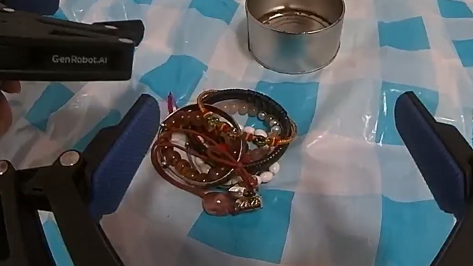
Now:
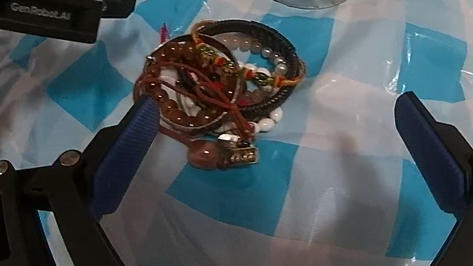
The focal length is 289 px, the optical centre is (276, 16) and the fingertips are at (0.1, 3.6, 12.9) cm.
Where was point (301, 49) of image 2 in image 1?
[292, 112]
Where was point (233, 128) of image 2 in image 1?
[240, 181]
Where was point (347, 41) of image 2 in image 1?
[331, 101]
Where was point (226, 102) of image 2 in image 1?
[233, 160]
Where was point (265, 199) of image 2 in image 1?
[270, 235]
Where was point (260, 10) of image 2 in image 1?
[254, 77]
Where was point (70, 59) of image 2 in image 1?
[89, 124]
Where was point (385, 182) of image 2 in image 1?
[368, 216]
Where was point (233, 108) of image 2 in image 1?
[239, 165]
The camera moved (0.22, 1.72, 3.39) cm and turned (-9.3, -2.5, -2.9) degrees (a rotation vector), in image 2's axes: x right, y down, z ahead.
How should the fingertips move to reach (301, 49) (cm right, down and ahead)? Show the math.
In image 1: (292, 112)
Lens distortion: too large to triangulate
Depth by eye ≈ 20.5 cm
Right of the camera = (x − centre x) × depth / focal length = (301 − 276) × 20.5 / 289 = 1.8 cm
Down from the camera = (y − centre y) × depth / focal length = (49 − 16) × 20.5 / 289 = 2.3 cm
Offset = (right, down, depth) − fingertips = (1.8, 2.3, 20.5) − (0.1, 3.6, 12.9) = (1.7, -1.3, 7.6) cm
Between the fingers? no
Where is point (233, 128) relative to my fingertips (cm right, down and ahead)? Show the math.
In image 1: (240, 181)
Lens distortion: too large to triangulate
Depth by eye ≈ 14.4 cm
Right of the camera ≈ -2.3 cm
Down from the camera ≈ 5.9 cm
Offset = (right, down, depth) − fingertips = (-2.3, 5.9, 14.4) − (0.1, 3.6, 12.9) = (-2.4, 2.3, 1.5) cm
Between the fingers? no
